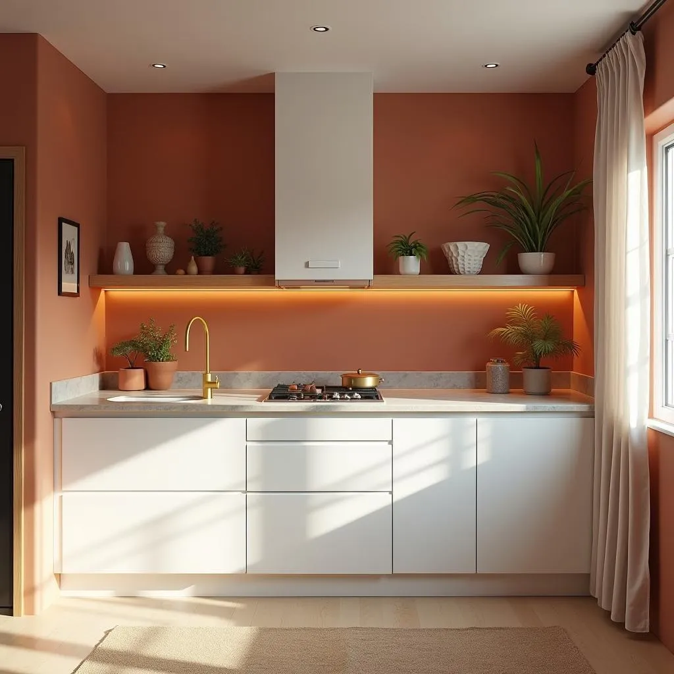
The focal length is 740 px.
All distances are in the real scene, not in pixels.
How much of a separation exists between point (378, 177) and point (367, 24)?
106 centimetres

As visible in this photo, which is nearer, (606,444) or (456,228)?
(606,444)

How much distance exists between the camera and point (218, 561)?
346 centimetres

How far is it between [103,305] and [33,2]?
1.67 metres

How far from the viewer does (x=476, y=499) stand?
3447mm

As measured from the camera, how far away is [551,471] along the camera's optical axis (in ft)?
11.3

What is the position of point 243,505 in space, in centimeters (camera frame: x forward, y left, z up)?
(345, 44, -79)

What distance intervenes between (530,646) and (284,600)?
3.78ft

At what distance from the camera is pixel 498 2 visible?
9.84ft

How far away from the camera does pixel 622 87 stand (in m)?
3.15

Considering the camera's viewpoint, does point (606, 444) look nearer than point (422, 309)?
Yes

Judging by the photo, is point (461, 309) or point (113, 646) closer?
point (113, 646)

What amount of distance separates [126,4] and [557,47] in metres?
1.94

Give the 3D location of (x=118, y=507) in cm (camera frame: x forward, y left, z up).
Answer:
(346, 103, -80)

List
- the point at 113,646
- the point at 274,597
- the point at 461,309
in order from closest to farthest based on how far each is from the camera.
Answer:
the point at 113,646, the point at 274,597, the point at 461,309

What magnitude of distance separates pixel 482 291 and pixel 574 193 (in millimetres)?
721

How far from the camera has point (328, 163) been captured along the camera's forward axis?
3740 millimetres

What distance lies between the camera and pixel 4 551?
3287 mm

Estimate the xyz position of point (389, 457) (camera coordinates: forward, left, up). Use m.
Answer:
(3.46, -0.25, -0.57)

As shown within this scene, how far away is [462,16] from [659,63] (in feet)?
2.72

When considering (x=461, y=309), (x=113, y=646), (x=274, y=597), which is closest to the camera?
(x=113, y=646)

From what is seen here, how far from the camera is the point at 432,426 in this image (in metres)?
3.46

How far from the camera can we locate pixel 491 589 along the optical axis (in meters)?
3.53
